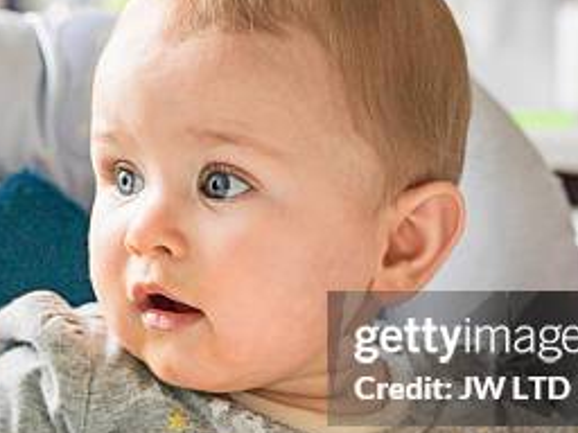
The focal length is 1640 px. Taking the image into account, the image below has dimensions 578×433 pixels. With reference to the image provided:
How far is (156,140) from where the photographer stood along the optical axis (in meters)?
0.72

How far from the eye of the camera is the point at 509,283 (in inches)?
38.3

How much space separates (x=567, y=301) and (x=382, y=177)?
18 cm

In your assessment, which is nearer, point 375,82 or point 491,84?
point 375,82

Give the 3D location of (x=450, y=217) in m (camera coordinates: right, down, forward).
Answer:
(0.08, 0.00, 0.79)

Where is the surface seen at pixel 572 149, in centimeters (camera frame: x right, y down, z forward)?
(28, -7, 164)

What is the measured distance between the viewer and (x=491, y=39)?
2.07 metres

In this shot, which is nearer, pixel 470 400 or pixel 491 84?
pixel 470 400

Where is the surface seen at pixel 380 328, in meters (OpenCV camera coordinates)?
(0.04, 0.05, 0.81)

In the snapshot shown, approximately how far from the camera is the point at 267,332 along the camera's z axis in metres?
0.74

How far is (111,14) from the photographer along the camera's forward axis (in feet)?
3.63

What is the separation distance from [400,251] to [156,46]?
156mm

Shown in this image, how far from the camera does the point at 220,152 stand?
0.72m

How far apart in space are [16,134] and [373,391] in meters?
0.35

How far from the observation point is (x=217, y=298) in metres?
0.73

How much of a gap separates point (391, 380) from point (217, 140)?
0.17 m

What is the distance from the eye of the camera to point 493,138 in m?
1.01

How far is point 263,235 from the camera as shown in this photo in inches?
28.6

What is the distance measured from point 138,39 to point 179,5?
24 mm

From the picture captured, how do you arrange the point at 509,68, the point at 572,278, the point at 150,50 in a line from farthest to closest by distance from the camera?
the point at 509,68
the point at 572,278
the point at 150,50

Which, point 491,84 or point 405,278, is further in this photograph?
point 491,84

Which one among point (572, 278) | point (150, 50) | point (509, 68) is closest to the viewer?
point (150, 50)

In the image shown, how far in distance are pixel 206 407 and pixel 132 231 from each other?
0.38ft
